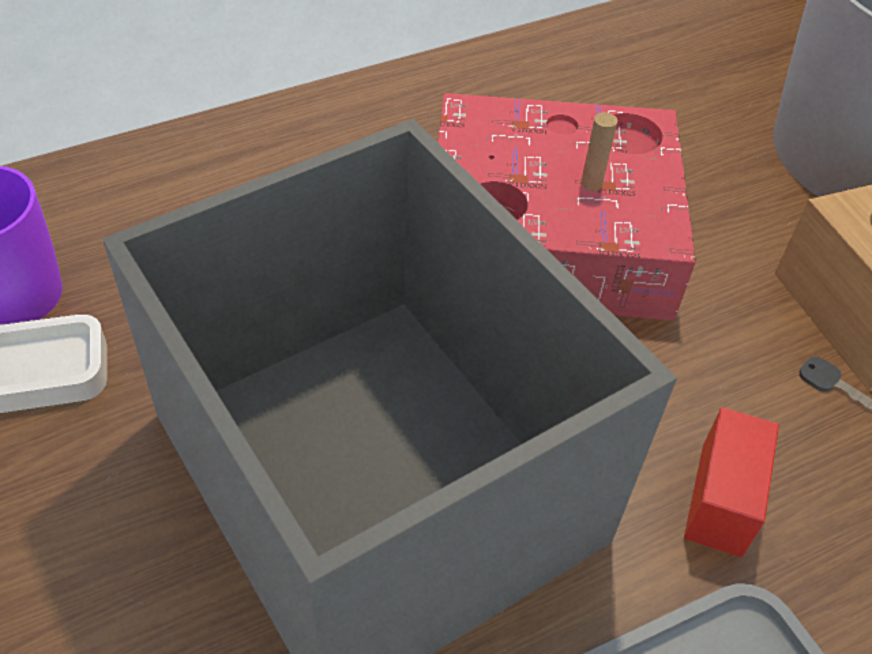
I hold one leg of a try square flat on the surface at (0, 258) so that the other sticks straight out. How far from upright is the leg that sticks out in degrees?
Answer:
89
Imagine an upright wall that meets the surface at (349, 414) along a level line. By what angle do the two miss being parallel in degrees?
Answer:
90
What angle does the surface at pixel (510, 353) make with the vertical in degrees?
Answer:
0
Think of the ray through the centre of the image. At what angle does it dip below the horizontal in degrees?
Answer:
50
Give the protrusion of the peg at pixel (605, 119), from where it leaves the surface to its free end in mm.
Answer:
50
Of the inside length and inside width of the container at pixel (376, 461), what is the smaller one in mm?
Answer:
155
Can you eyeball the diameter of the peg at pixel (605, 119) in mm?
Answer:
14
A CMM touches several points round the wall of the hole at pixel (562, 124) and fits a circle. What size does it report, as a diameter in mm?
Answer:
21
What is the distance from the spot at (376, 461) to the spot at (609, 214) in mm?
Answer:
209
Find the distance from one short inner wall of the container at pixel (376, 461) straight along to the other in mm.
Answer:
184
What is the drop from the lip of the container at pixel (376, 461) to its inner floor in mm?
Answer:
134
